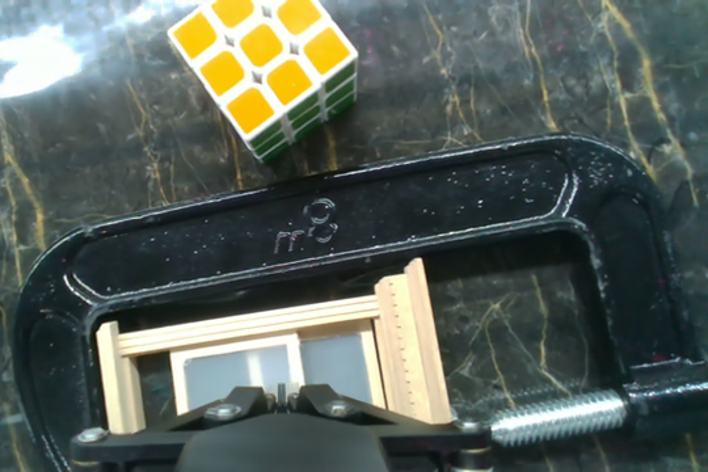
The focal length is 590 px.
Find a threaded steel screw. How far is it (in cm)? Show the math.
Position in the image: (557, 417)
Endpoints: (556, 400), (562, 437)
Apparent size = √((562 - 556)² + (437 - 400)²) = 37 px
True size ≈ 1.5 cm
Depth = focal length × true size / apparent size = 590 × 1.5 / 37 = 23.9 cm
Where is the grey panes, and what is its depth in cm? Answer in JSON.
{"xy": [236, 375], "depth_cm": 26.5}
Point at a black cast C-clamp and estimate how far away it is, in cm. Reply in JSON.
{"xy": [420, 197], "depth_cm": 26.1}
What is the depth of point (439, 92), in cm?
27.5
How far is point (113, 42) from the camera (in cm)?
29.1
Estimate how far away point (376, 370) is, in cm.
26.3
